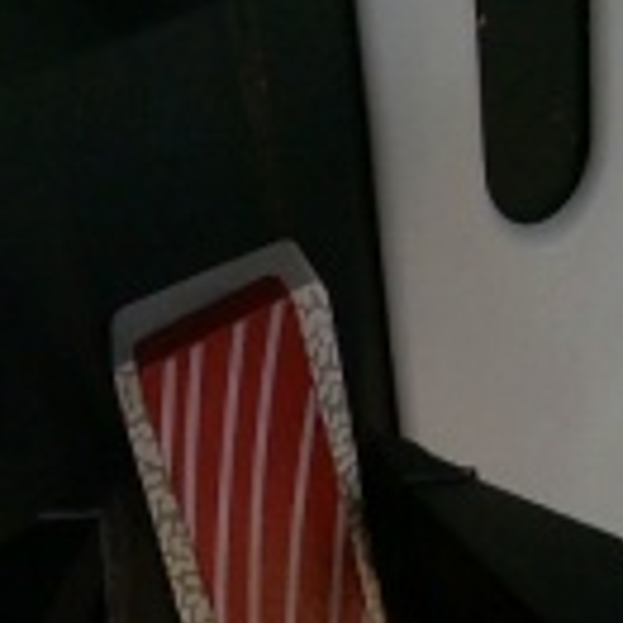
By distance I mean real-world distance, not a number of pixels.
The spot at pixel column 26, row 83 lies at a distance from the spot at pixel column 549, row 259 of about 9.7 centimetres.
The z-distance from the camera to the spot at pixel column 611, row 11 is 13.7 centimetres.
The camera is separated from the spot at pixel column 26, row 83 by 11.8 centimetres.
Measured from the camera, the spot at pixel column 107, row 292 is 12.9 centimetres away.
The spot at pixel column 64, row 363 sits 13.1 centimetres from the camera.
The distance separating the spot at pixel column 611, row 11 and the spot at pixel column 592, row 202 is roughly 2.5 centimetres.
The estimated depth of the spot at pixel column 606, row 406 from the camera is 15.8 centimetres.
